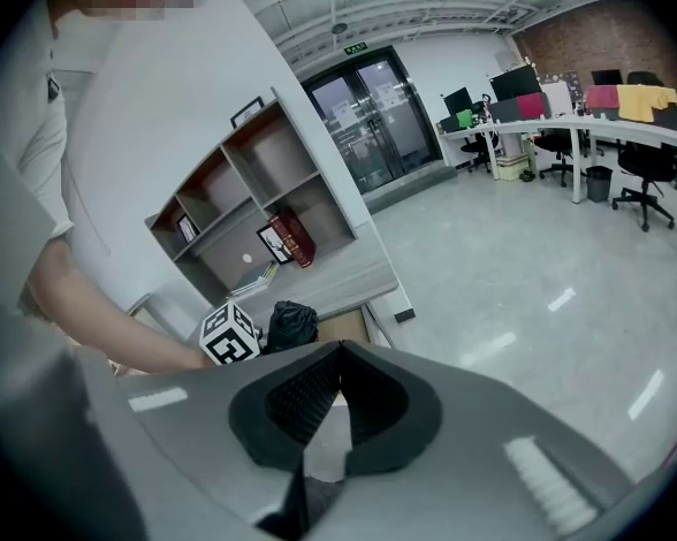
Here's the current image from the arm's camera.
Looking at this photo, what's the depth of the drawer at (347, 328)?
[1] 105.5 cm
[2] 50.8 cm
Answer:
[2] 50.8 cm
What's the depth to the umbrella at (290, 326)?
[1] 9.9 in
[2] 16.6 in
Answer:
[1] 9.9 in
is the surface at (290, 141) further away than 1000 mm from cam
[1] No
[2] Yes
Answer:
[1] No
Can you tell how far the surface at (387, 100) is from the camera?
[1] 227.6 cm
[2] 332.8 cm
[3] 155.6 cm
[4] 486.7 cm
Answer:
[1] 227.6 cm
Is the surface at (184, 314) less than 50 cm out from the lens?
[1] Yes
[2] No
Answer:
[2] No
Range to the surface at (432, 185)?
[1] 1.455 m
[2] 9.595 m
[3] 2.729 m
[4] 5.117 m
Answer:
[3] 2.729 m
